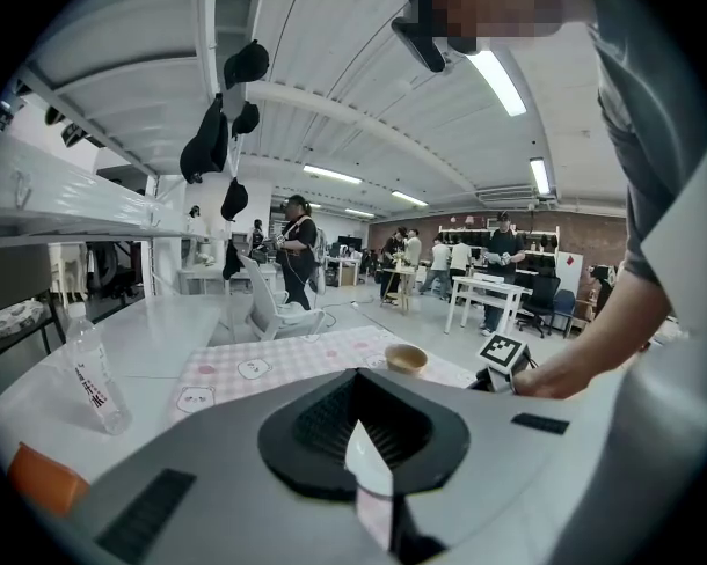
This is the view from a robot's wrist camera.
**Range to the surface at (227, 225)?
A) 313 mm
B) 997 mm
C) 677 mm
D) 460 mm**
B

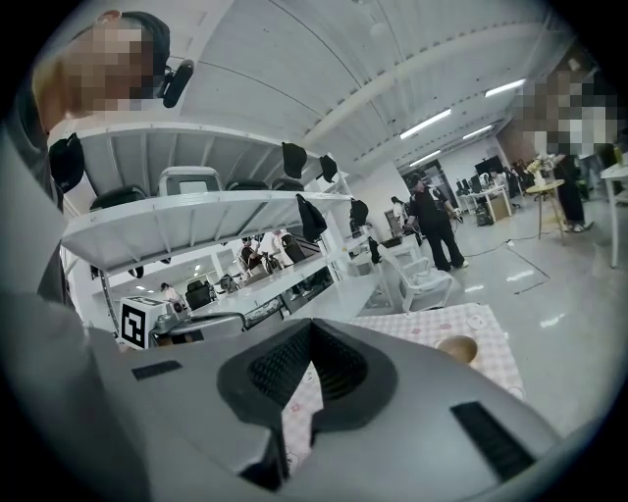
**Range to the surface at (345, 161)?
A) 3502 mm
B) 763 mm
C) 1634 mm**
A

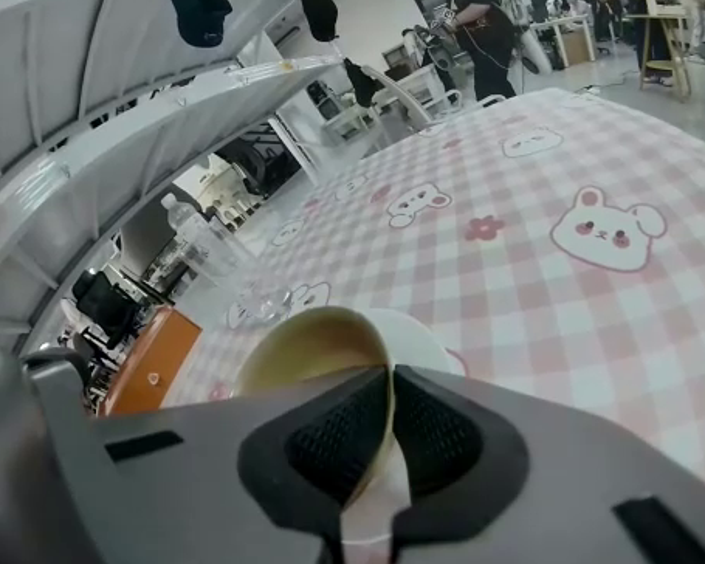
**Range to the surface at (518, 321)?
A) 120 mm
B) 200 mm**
A

